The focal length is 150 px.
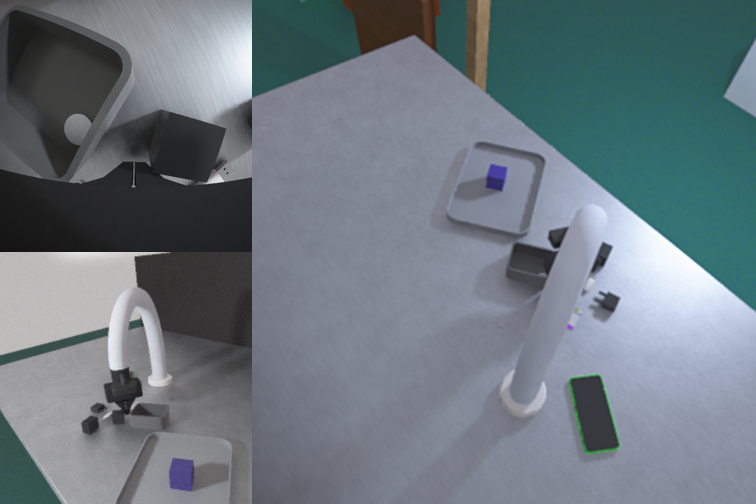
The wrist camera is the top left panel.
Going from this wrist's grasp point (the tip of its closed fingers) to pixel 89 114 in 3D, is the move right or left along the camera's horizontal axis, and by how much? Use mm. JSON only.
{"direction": "left", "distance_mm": 31}

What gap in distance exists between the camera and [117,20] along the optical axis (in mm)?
95

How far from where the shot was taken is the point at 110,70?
0.324 ft

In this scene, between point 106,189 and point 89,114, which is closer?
point 106,189

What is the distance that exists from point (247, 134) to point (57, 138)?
0.153m

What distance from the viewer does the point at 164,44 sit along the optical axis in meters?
0.096

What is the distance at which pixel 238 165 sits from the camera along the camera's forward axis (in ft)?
0.339

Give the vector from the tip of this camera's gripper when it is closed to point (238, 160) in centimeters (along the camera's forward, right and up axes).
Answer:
(0.1, 8.9, -0.2)

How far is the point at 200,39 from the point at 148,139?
3.34 inches

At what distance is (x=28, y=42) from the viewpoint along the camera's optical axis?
0.099m

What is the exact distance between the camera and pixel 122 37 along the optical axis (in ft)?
0.319

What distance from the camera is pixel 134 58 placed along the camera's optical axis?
99mm

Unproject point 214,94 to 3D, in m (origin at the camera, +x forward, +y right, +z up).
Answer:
(0.098, 0.064, 0.023)

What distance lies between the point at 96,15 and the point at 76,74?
0.050 metres

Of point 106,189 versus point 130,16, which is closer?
point 106,189

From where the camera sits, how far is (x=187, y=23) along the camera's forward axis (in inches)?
3.59

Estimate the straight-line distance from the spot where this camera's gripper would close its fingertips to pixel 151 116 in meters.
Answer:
0.036

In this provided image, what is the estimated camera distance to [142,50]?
98 mm

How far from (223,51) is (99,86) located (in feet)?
0.322

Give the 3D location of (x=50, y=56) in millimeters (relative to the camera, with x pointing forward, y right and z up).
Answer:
(101, -59, 53)

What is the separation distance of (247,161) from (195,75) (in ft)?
0.289

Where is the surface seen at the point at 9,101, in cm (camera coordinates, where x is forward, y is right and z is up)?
(10.9, -10.4, 2.2)

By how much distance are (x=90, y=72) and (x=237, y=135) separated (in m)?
0.122
